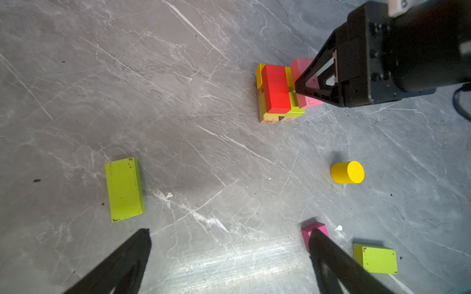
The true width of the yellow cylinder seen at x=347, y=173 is 3 cm.
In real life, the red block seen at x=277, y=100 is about 6 cm long.
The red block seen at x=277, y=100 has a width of 3 cm.
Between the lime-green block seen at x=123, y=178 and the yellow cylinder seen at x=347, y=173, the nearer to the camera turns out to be the lime-green block.
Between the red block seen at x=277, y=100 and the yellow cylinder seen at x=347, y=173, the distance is 14 cm.
